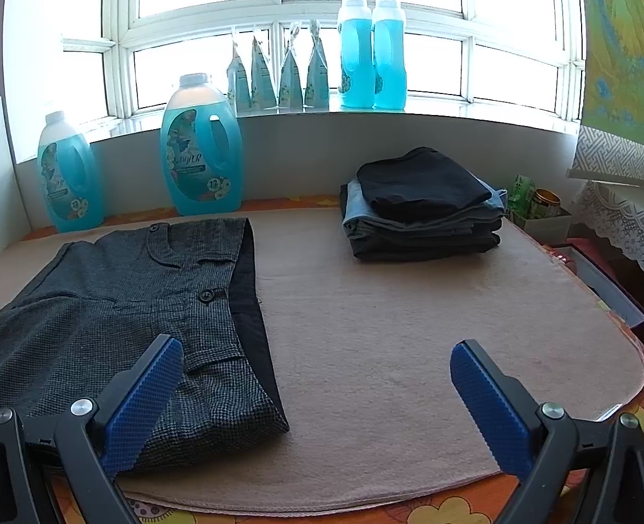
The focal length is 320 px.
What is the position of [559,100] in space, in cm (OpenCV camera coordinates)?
(139.4, -91.5, 132.1)

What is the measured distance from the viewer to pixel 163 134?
528 millimetres

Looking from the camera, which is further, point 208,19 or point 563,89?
point 563,89

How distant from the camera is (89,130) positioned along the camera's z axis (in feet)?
3.055

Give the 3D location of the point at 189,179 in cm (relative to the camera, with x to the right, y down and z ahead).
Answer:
(-25.3, -15.6, 56.9)

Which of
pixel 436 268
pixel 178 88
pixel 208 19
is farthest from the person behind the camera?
pixel 208 19

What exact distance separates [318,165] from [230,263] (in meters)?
0.327

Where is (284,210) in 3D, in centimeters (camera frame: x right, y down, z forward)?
(-7.1, -9.8, 60.5)

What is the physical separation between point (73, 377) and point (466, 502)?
1.150 ft

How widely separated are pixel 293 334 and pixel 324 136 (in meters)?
0.446

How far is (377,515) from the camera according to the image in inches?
6.67

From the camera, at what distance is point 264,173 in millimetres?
654

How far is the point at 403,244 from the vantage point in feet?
1.451

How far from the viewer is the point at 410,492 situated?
0.181 meters

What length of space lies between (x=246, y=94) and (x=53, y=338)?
26.61 inches

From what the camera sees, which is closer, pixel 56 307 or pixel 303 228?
pixel 56 307

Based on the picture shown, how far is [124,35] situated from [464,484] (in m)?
1.698

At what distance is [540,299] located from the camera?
364 mm

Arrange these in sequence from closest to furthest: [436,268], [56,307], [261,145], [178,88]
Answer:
[56,307], [436,268], [178,88], [261,145]

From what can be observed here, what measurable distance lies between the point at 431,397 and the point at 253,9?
1431 mm

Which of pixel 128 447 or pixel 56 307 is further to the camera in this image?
pixel 56 307

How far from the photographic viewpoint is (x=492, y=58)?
4.017ft

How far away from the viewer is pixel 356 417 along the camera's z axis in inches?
9.56
